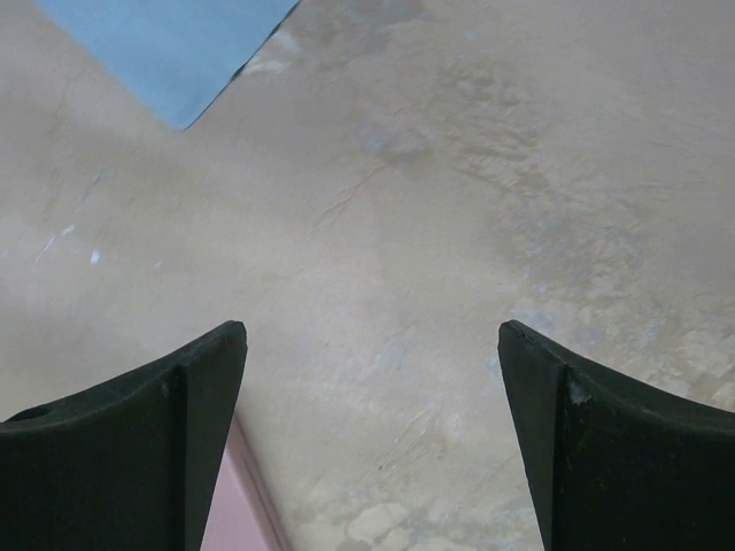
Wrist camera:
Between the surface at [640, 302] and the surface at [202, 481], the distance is 28.9 centimetres.
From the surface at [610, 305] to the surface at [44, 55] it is 37.7 centimetres.
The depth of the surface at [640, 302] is 29.6 centimetres.
